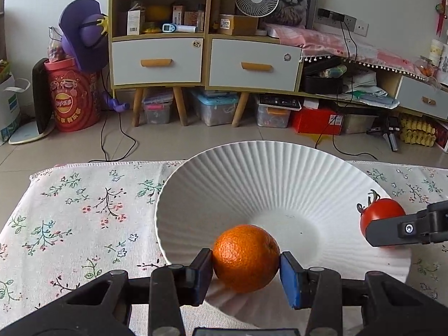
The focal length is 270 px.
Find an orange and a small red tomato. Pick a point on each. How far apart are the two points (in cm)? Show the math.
Orange: at (244, 252), depth ≈ 13.4 cm
Small red tomato: at (380, 208), depth ≈ 16.8 cm
Gap across the image ≈ 9.5 cm
Depth gap = 16.8 - 13.4 = 3.4 cm
Total distance = sqrt(gap across the image^2 + depth gap^2) = sqrt(9.5^2 + 3.4^2) = 10.1 cm
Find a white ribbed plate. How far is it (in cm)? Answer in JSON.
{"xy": [298, 192], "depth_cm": 26.1}
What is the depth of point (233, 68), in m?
0.947
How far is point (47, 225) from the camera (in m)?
0.209
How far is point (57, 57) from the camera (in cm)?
82.9
